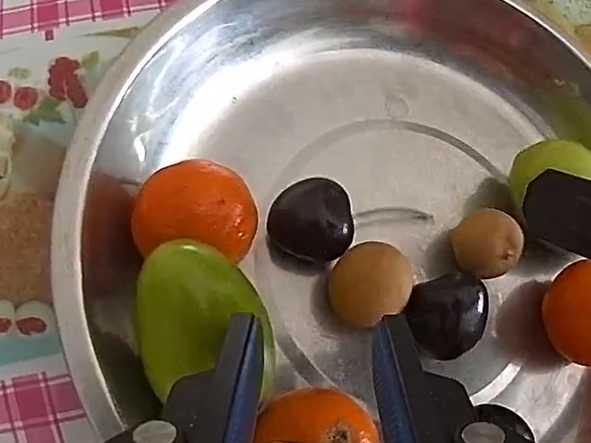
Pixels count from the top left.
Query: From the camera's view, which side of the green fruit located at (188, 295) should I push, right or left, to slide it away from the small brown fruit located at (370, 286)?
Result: right
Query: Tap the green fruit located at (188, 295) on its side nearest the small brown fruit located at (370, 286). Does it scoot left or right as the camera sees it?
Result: left
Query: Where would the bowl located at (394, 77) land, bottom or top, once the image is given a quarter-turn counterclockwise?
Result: top
